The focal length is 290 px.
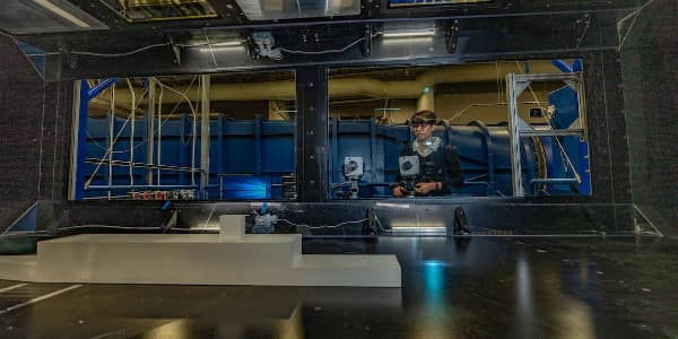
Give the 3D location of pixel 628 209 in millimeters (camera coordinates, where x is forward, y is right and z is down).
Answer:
(1145, 1154, 160)

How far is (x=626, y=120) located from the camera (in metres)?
1.18

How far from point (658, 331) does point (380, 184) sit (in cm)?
196

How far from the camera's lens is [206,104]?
2.45 metres

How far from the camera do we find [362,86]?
2893 mm

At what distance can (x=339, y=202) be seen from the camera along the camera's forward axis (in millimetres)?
1223

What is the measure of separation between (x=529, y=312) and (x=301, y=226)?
0.89 m

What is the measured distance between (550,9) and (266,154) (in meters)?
2.24

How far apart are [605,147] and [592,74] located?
1.06 ft

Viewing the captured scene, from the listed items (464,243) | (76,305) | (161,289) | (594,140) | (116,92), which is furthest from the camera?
(116,92)

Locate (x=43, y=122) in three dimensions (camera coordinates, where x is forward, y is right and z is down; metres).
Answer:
(1.36, -1.40, -0.22)

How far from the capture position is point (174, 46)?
1.34 metres

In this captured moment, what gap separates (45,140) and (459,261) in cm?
184

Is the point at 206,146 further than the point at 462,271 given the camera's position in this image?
Yes

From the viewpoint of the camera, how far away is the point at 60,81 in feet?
4.55

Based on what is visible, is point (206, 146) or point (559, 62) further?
point (206, 146)

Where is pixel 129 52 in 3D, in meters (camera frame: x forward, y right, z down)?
(1.38, -1.00, -0.56)

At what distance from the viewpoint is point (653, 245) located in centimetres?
93

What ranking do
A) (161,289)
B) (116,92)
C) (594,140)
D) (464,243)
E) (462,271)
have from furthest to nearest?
(116,92), (594,140), (464,243), (462,271), (161,289)

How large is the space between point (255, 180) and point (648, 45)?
103 inches

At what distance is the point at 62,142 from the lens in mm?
1358

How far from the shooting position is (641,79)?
45.9 inches

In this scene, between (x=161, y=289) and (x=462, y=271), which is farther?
(x=462, y=271)
